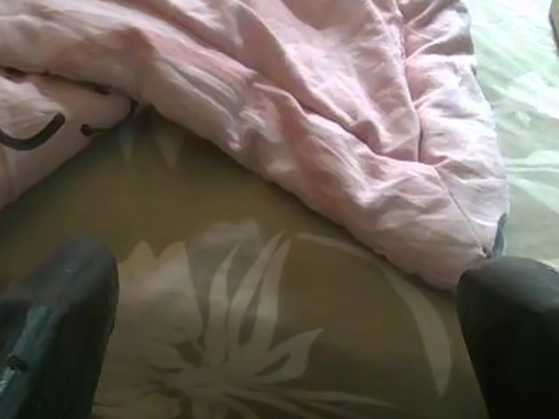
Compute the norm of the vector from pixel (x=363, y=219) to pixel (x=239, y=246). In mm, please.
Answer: 59
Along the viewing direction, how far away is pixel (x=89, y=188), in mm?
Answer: 269
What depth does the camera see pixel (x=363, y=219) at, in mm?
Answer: 258
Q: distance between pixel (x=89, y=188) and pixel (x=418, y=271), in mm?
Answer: 160
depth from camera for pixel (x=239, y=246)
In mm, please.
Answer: 269
